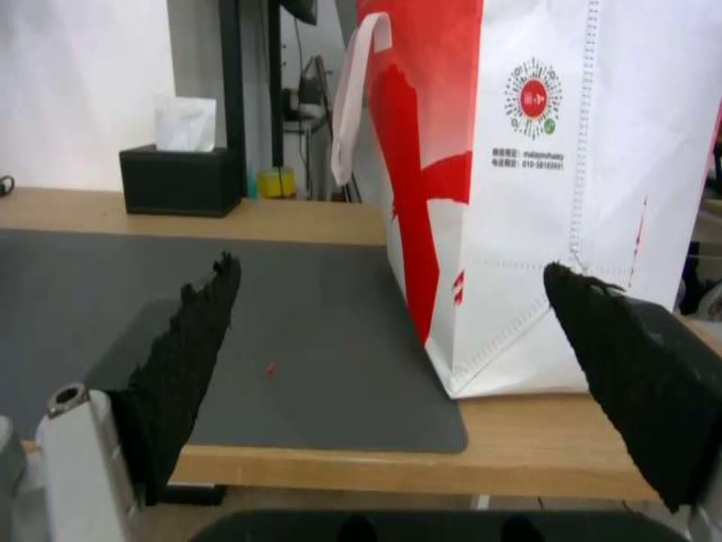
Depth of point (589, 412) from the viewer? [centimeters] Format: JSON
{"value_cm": 33.4}

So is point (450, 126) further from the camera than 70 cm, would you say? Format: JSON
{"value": false}

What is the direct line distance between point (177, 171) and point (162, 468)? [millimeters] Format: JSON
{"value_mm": 737}

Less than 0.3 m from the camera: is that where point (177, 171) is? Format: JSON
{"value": false}

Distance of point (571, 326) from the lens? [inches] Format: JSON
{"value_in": 4.2}

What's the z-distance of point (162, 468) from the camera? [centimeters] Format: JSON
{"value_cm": 7.7}

